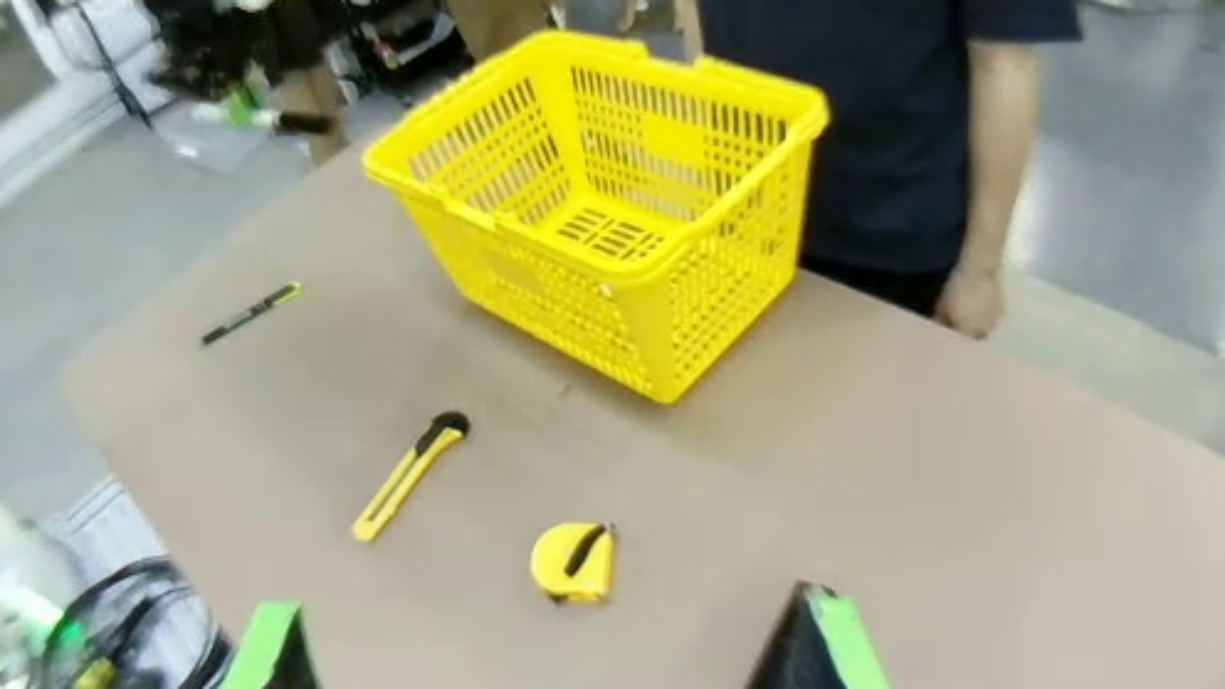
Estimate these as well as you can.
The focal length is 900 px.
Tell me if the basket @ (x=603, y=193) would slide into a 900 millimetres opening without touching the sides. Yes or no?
Yes.
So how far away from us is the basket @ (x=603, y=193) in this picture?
960 millimetres.
